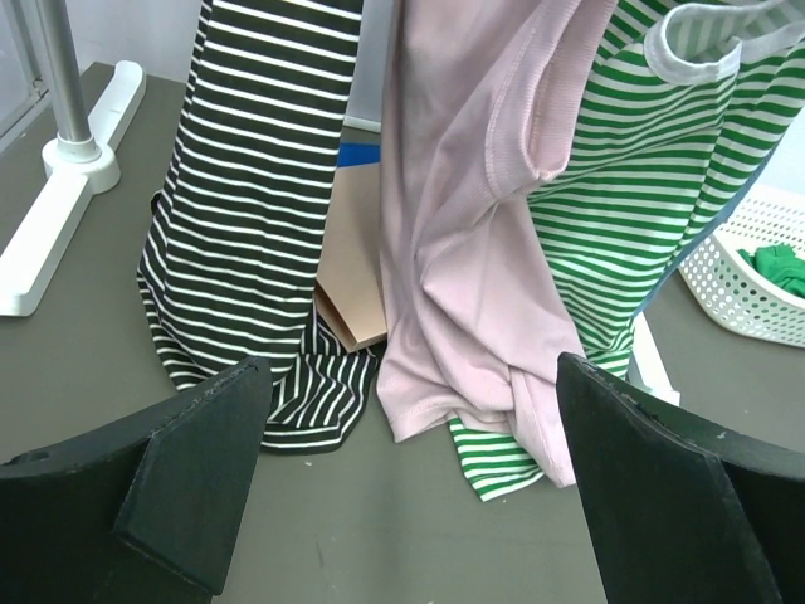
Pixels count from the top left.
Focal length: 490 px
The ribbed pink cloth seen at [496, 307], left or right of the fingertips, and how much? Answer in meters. 0.062 m to the right
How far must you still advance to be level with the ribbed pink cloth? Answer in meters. 0.149 m
